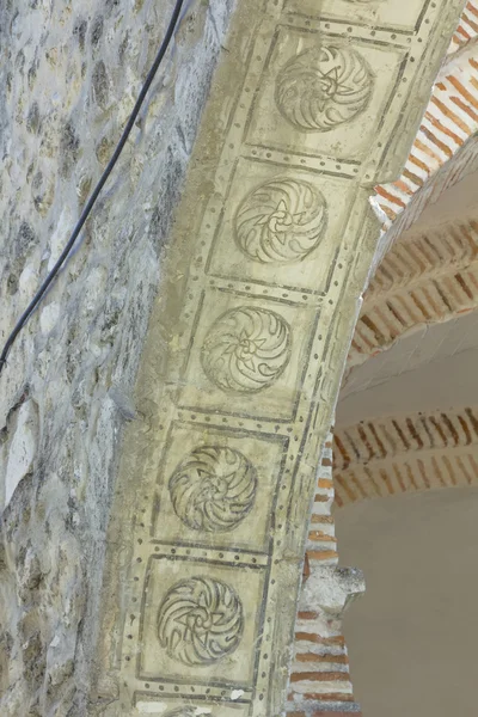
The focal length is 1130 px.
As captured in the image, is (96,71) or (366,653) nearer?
(96,71)

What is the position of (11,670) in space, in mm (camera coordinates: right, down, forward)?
(-589, 809, 2922)

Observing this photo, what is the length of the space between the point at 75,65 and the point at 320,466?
145 cm

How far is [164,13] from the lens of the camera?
112 inches

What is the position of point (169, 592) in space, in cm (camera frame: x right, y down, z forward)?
(-16, 54, 260)

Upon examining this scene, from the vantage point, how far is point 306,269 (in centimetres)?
267

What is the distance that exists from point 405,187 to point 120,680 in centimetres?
162

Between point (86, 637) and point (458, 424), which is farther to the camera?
point (458, 424)

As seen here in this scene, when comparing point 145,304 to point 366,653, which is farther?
point 366,653

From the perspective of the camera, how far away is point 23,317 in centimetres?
326

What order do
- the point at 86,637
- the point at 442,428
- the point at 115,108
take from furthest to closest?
the point at 442,428 > the point at 115,108 > the point at 86,637

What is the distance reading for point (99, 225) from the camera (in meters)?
3.03

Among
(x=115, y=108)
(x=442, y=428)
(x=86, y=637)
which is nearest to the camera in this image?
(x=86, y=637)

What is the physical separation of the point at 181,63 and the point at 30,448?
1104 millimetres

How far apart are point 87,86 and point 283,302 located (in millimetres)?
1031

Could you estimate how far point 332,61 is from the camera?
256 cm

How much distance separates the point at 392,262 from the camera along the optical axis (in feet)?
17.5

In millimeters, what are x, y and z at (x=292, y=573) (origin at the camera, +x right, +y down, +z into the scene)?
(126, 509, 2680)

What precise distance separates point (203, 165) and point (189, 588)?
3.19ft

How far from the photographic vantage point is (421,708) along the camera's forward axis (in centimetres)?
629

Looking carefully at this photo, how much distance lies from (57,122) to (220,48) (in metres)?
1.06

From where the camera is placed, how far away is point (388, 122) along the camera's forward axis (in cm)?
262

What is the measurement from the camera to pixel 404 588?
21.2 feet
